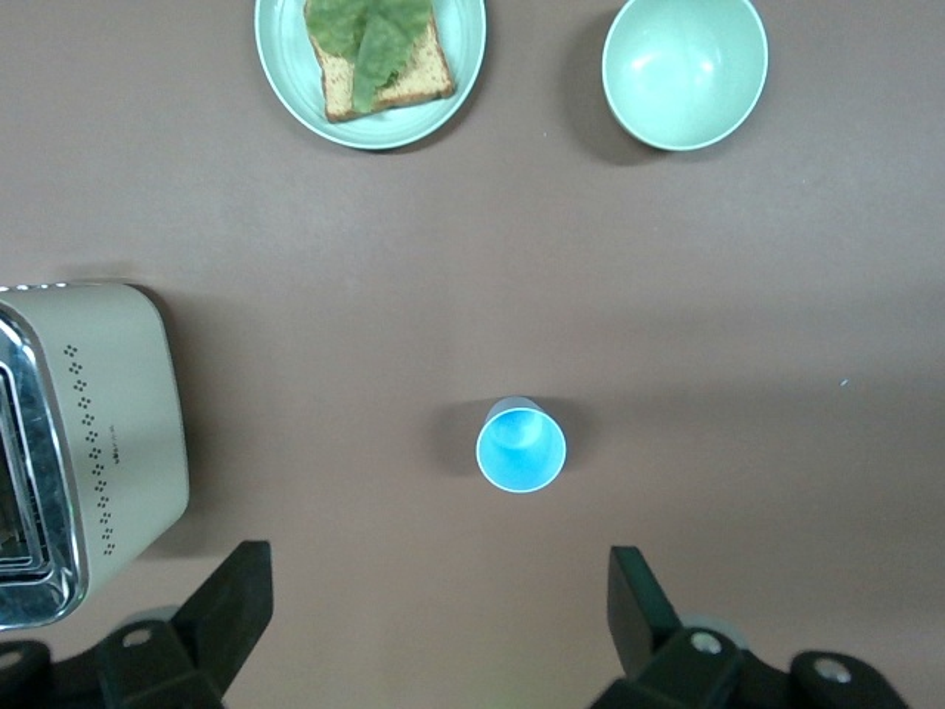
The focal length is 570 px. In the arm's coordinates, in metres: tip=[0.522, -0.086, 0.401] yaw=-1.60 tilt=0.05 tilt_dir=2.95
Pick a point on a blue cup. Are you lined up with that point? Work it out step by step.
Blue cup: pixel (520, 446)
Spot straight below the gripper: (470, 366)
Offset right in the picture ≈ 0.048 m
Offset up in the picture ≈ -0.083 m
Picture right, in the arm's axes = (cos(yaw), sin(yaw)) = (cos(-1.60), sin(-1.60)) = (-0.029, -1.000)
Picture up, in the arm's axes = (-sin(yaw), cos(yaw)) = (1.000, -0.029)
Move = offset right · picture right + offset up · picture up = 0.048 · (-0.029, -1.000) + (-0.083) · (1.000, -0.029) = (-0.084, -0.046) m
Goal = tip + move = (0.522, -0.086) + (-0.084, -0.046) = (0.438, -0.132) m
Length of the move = √((-0.084)² + (-0.046)²) = 0.096 m
Lined up (within 0.02 m)? 0.096 ≥ 0.02, so no
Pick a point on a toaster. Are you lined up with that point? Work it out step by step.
Toaster: pixel (93, 457)
Spot straight below the gripper: (470, 366)
Offset right in the picture ≈ -0.284 m
Offset up in the picture ≈ -0.041 m
Picture right, in the arm's axes = (cos(yaw), sin(yaw)) = (cos(-1.60), sin(-1.60)) = (-0.029, -1.000)
Picture up, in the arm's axes = (-sin(yaw), cos(yaw)) = (1.000, -0.029)
Move = offset right · picture right + offset up · picture up = -0.284 · (-0.029, -1.000) + (-0.041) · (1.000, -0.029) = (-0.033, 0.285) m
Goal = tip + move = (0.522, -0.086) + (-0.033, 0.285) = (0.489, 0.199) m
Length of the move = √((-0.033)² + 0.285²) = 0.287 m
Lined up (within 0.02 m)? 0.287 ≥ 0.02, so no
